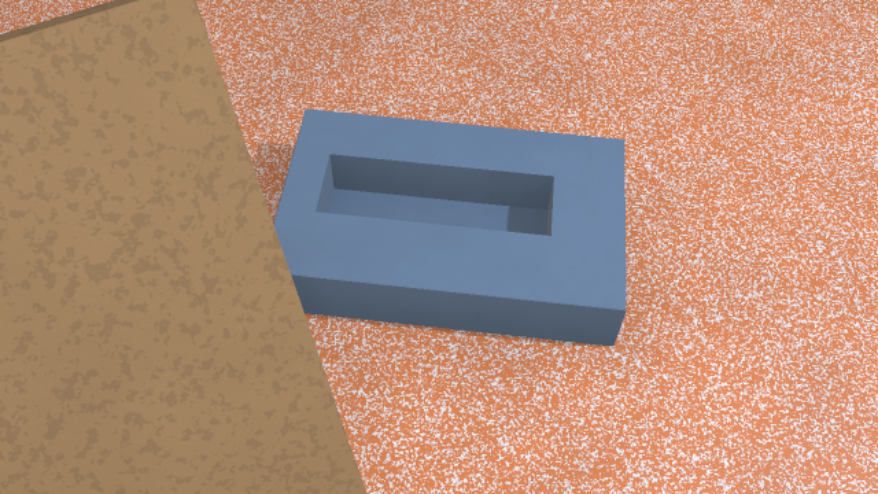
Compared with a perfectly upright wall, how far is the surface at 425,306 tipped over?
0°
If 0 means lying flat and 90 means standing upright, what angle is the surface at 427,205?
2°
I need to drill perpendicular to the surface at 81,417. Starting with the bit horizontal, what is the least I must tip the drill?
29°
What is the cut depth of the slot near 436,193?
2.5 cm
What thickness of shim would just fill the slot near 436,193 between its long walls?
3.4 cm
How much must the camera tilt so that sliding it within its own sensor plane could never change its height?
36°
